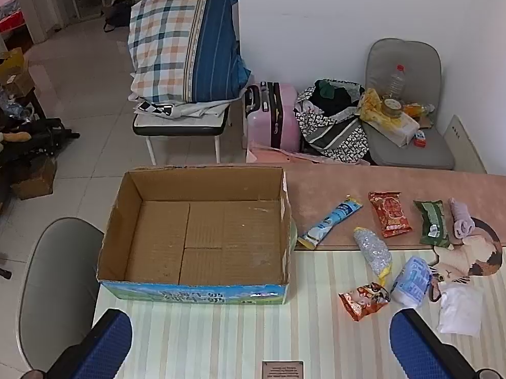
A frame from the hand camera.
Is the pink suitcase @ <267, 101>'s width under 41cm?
Yes.
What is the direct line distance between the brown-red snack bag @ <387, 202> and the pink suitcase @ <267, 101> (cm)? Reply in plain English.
A straight line from the brown-red snack bag @ <387, 202> to the pink suitcase @ <267, 101> would be 78.7cm long.
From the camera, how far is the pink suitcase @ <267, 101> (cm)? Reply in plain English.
The camera is separated from the pink suitcase @ <267, 101> by 128.2cm.
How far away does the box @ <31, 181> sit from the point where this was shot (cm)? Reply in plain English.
Along the camera's viewing axis, the box @ <31, 181> is 155.0cm out.
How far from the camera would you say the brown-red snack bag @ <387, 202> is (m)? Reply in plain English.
The estimated depth of the brown-red snack bag @ <387, 202> from the camera is 0.704m.
